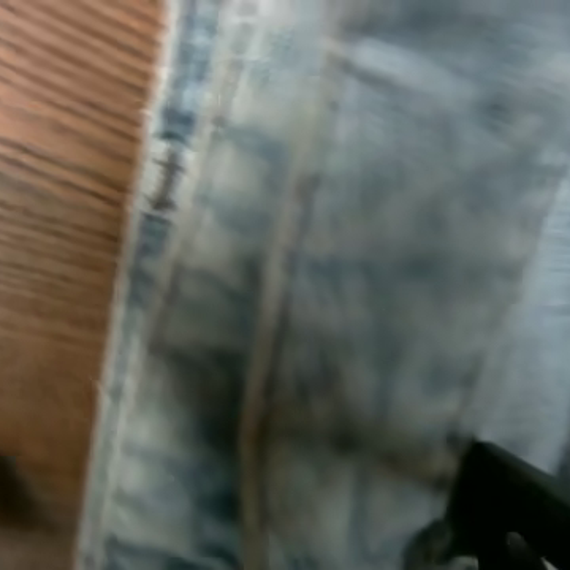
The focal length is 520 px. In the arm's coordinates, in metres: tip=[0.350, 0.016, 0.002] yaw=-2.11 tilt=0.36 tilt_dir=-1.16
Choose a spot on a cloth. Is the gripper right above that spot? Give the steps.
Cloth: at (425, 268)
Going straight down, the gripper lands at: (200, 433)
Offset right in the picture ≈ 0.049 m
Offset up in the picture ≈ 0.034 m
Picture right, in the arm's axes = (cos(yaw), sin(yaw)) = (cos(-2.11), sin(-2.11)) = (-0.513, -0.858)
Picture up, in the arm's axes = (-sin(yaw), cos(yaw)) = (0.858, -0.513)
Move = offset right · picture right + offset up · picture up = 0.049 · (-0.513, -0.858) + 0.034 · (0.858, -0.513) = (0.004, -0.059) m
Goal = tip + move = (0.350, 0.016) + (0.004, -0.059) = (0.354, -0.043) m
Distance to move = √(0.004² + (-0.059)²) = 0.059 m
Lined up (within 0.02 m)? 0.059 ≥ 0.02, so no
